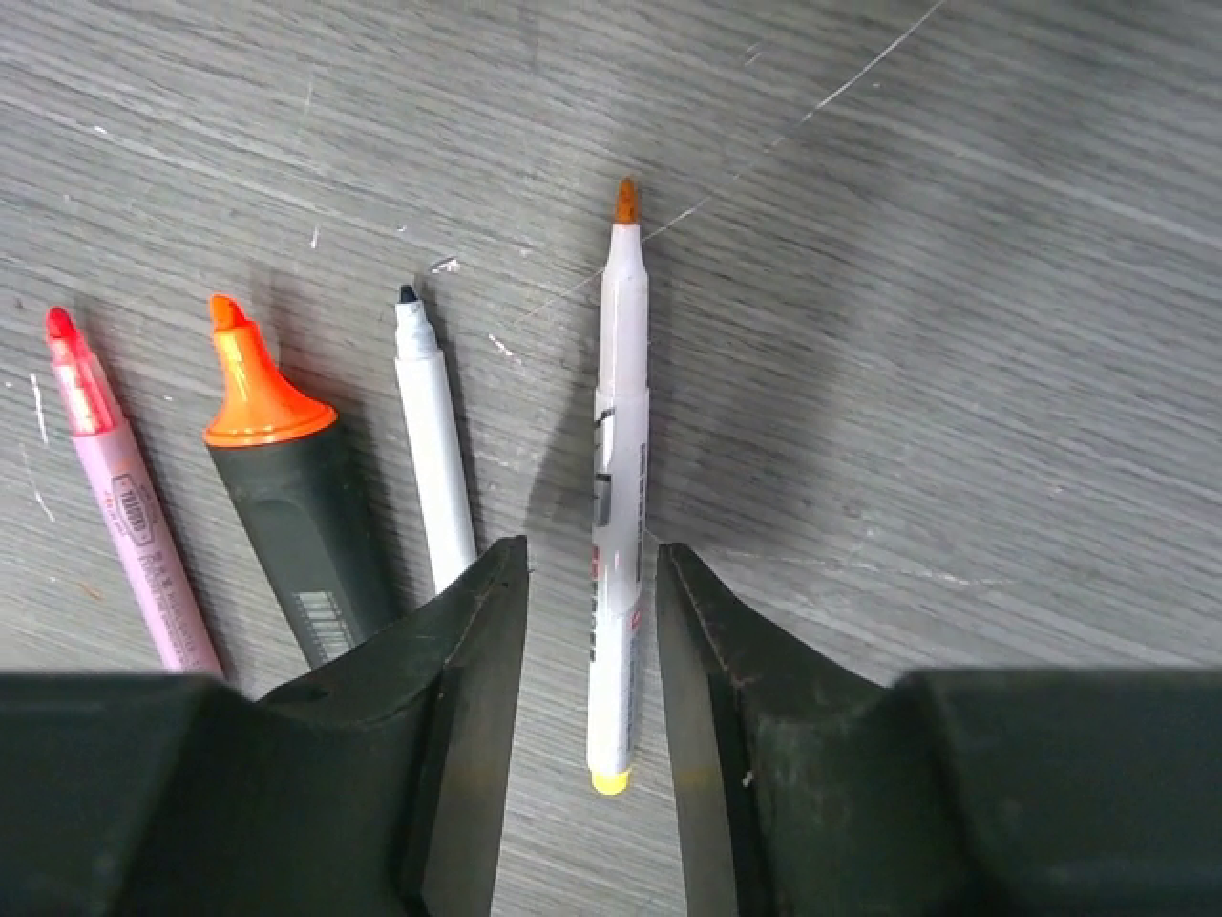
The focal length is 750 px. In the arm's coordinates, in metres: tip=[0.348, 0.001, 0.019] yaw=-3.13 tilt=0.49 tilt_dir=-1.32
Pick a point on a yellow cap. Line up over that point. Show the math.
Yellow cap: pixel (608, 784)
Where the gripper would land: (589, 557)
Offset right in the image ≈ 0.003 m
Offset up in the image ≈ -0.062 m
Image right, in the arm's axes = (cos(yaw), sin(yaw)) = (cos(-3.13), sin(-3.13)) = (-1.000, -0.012)
Image up, in the arm's axes = (-sin(yaw), cos(yaw)) = (0.012, -1.000)
Move = offset right × image right + offset up × image up = 0.003 × (-1.000, -0.012) + (-0.062) × (0.012, -1.000) = (-0.004, 0.062) m
Goal = tip + move = (0.348, 0.001) + (-0.004, 0.062) = (0.344, 0.063) m
Length of the move = √((-0.004)² + 0.062²) = 0.062 m
Lined up already (within 0.02 m)? 0.062 ≥ 0.02, so no
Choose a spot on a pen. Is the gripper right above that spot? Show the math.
Pen: pixel (104, 438)
Where the gripper would land: (589, 557)
Offset right in the image ≈ -0.103 m
Offset up in the image ≈ 0.020 m
Image right, in the arm's axes = (cos(yaw), sin(yaw)) = (cos(-3.13), sin(-3.13)) = (-1.000, -0.012)
Image up, in the arm's axes = (-sin(yaw), cos(yaw)) = (0.012, -1.000)
Move = offset right × image right + offset up × image up = -0.103 × (-1.000, -0.012) + 0.020 × (0.012, -1.000) = (0.103, -0.019) m
Goal = tip + move = (0.348, 0.001) + (0.103, -0.019) = (0.451, -0.018) m
Length of the move = √(0.103² + (-0.019)²) = 0.105 m
Lined up (within 0.02 m)? 0.105 ≥ 0.02, so no
